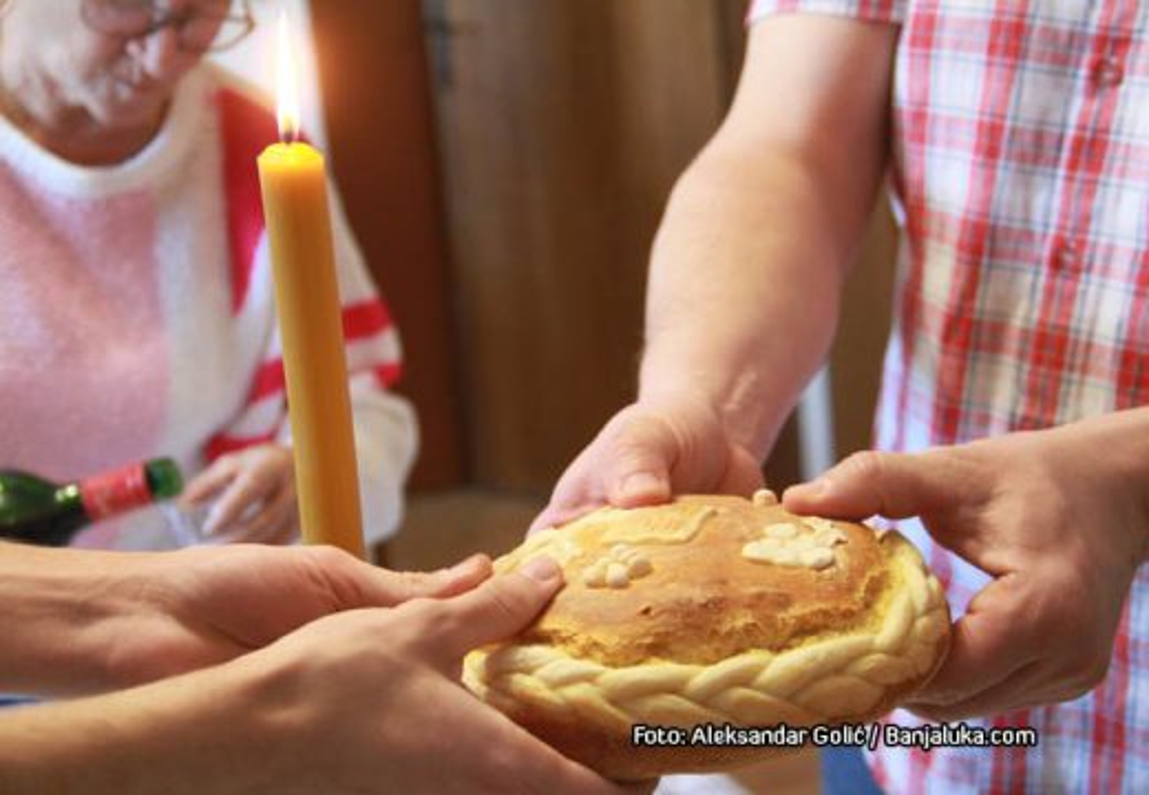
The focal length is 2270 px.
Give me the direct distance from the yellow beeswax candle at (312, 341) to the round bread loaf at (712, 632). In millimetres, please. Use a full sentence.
Measured in 3D, the distance from the yellow beeswax candle at (312, 341) to the round bread loaf at (712, 632) is 235 millimetres.

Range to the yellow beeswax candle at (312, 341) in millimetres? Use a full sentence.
The yellow beeswax candle at (312, 341) lies at roughly 854 millimetres from the camera.

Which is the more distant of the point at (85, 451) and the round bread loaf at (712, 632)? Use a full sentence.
Of the point at (85, 451) and the round bread loaf at (712, 632), the one with the larger depth is the point at (85, 451).

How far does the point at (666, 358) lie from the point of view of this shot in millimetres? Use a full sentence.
From the viewpoint of this photo, the point at (666, 358) is 1285 millimetres away.

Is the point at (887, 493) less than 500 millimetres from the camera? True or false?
false

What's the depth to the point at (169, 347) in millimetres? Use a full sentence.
Measured from the camera, the point at (169, 347) is 1229 millimetres away.

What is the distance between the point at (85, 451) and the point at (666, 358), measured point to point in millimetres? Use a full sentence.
The distance of the point at (85, 451) from the point at (666, 358) is about 326 millimetres.

